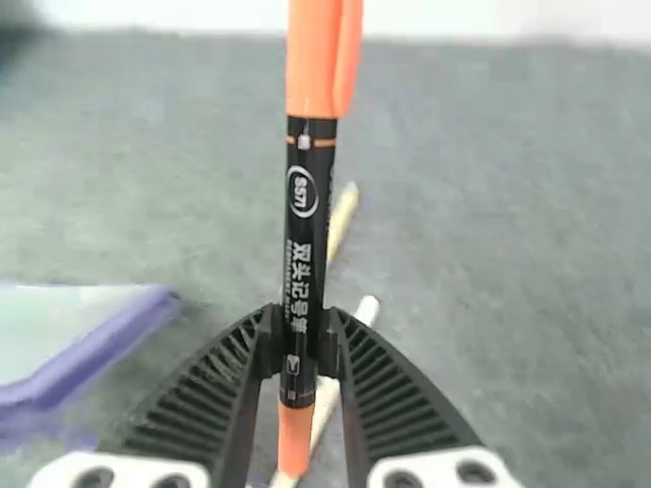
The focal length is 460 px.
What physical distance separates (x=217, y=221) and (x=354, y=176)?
11.6 centimetres

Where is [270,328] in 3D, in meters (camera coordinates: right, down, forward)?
(-0.017, 0.022, 0.121)

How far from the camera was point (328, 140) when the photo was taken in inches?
4.12

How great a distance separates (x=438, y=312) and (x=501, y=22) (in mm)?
288

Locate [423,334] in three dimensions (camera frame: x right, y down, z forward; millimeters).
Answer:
(58, 59, 301)

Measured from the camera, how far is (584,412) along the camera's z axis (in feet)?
0.883

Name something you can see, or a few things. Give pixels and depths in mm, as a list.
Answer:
- orange marker (308, 202): 111 mm

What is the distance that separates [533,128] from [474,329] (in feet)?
0.611

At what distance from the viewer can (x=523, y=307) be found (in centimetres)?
30.5

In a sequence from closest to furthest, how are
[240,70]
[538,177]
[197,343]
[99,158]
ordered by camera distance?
1. [197,343]
2. [538,177]
3. [99,158]
4. [240,70]

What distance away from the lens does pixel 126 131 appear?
42.0cm

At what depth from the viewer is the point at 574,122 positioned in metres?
0.380

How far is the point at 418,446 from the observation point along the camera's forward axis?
8.3 centimetres

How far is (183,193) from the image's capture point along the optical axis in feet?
1.244

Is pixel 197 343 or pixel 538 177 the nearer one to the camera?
pixel 197 343

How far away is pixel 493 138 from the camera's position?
38.0 cm

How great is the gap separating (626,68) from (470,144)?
6.46 inches

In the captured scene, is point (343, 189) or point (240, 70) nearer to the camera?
point (343, 189)
